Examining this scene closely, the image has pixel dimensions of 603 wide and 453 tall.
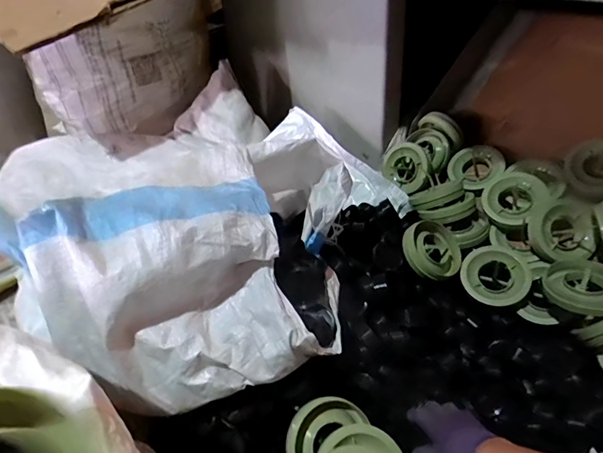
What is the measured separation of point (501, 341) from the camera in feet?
2.589

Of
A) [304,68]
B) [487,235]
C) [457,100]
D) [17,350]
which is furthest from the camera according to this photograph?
[304,68]

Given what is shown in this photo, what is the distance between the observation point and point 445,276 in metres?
0.835

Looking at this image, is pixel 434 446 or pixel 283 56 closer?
pixel 434 446

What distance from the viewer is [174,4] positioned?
1137mm

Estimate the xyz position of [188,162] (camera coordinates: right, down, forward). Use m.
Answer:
(-0.211, -0.119, 0.754)

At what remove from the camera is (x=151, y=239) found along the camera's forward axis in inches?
23.44

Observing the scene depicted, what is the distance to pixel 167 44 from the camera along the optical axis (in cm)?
119.1

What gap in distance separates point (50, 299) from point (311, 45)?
0.926m

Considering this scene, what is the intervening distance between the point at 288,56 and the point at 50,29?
63.7cm

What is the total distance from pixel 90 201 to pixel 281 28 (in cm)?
84.3

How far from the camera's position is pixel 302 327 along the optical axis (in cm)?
60.8

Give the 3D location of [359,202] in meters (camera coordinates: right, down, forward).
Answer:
(0.157, -0.066, 1.101)

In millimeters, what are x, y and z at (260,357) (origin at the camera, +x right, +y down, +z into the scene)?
(-62, 197, 609)

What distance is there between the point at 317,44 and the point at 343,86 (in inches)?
5.47

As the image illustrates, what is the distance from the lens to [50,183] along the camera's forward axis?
106.0 centimetres

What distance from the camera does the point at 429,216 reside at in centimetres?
97.2

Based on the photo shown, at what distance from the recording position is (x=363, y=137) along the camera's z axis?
1.178m

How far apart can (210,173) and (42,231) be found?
0.912ft

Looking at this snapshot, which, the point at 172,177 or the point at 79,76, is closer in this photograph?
the point at 172,177

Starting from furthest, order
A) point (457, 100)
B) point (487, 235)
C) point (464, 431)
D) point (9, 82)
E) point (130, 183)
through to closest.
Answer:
point (9, 82)
point (457, 100)
point (487, 235)
point (130, 183)
point (464, 431)

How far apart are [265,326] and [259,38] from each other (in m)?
1.049

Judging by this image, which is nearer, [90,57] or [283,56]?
[90,57]
